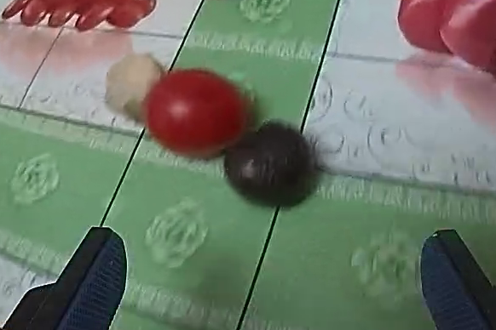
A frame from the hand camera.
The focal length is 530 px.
Question: If the gripper were lined up over the red tomato at (193, 109) but meant to reach the dark fruit at (269, 167), which way should it shift in the image, left or right?
[A] right
[B] left
Answer: [A] right

Question: Would a hand coming straight in from the left edge of the frame pass the red tomato at (193, 109)'s horizontal position before reaching the dark fruit at (269, 167)'s?
[A] no
[B] yes
Answer: [B] yes

Question: In OpenGL-style texture coordinates with v = 0 at the bottom of the image, which has the smaller v, the dark fruit at (269, 167) or the red tomato at (193, 109)?
[A] the red tomato
[B] the dark fruit
Answer: [B] the dark fruit

